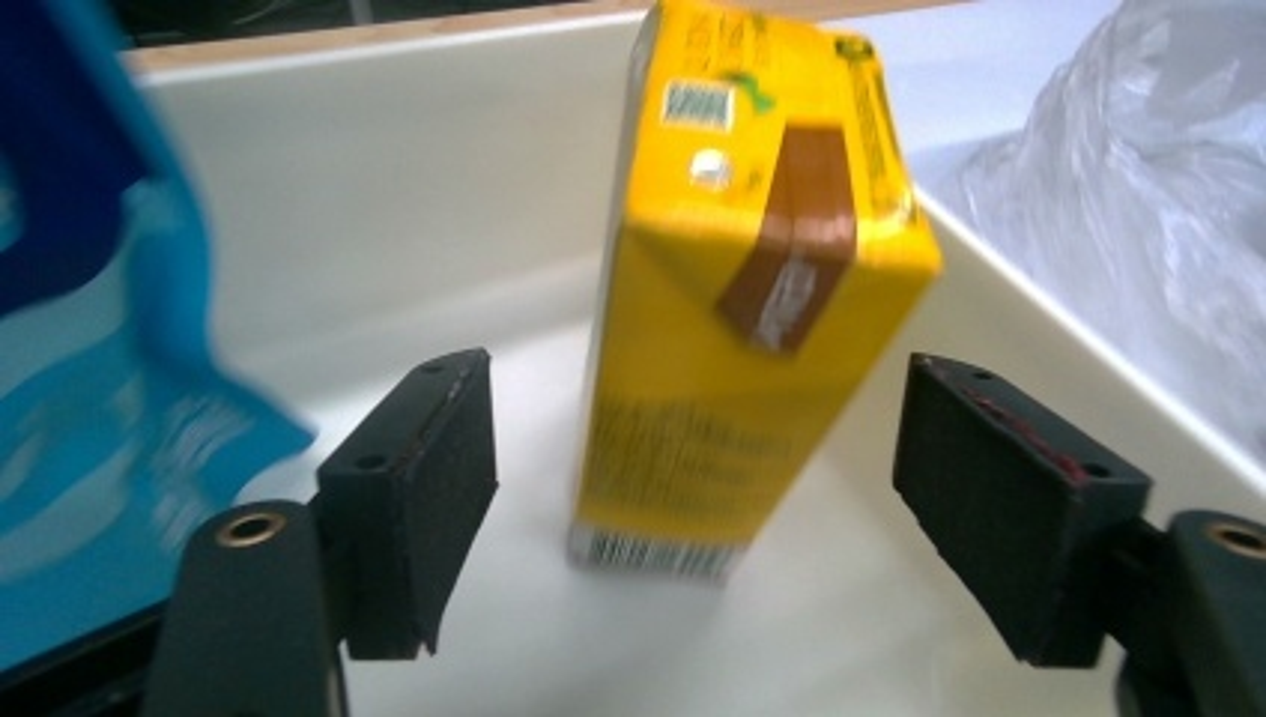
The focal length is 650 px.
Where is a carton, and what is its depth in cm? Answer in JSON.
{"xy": [747, 315], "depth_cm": 9.2}
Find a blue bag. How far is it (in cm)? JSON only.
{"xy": [103, 371], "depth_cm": 10.1}
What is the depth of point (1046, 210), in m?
0.190
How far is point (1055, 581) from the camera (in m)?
0.069
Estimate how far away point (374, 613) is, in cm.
7.0
